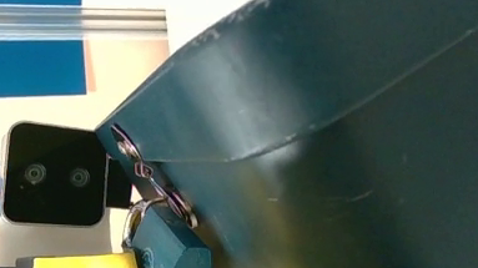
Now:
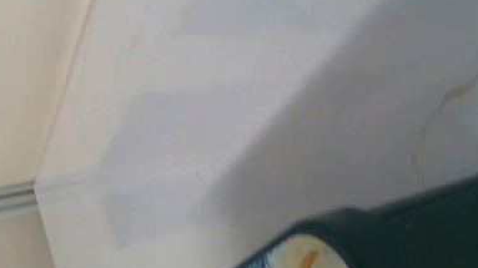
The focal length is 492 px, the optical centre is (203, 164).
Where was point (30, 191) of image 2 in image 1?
[162, 18]
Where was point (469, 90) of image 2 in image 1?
out of view
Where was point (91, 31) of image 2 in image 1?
out of view
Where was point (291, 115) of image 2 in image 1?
out of view
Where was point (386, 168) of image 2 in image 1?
out of view
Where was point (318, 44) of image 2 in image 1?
out of view
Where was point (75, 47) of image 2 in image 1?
out of view
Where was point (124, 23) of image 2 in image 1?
out of view
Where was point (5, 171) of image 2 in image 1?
out of view
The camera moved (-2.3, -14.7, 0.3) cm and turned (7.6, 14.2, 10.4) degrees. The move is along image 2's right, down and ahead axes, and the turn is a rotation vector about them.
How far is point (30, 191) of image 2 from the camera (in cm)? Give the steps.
Match in image 1: (162, 18)
Lens distortion: small
Without the rotation = (162, 18) rotated by (-7.6, -14.2, -10.4) degrees = (16, 102)
Shift in y = 102 - 191 = -89 px
Pixels from centre = 102 - 164 = -62 px
Depth = (focal length * move down - pixels from centre * move ahead) / shift = (492 * (-14.7) - (-62) * 0.3) / (-89) = (-7232.4 - (-18.6)) / (-89) = -7213.8 / (-89) = 81.1 cm
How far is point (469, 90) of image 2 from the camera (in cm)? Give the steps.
Match in image 1: out of view, so can't triangulate
Depth by eye ≈ 15.2 cm
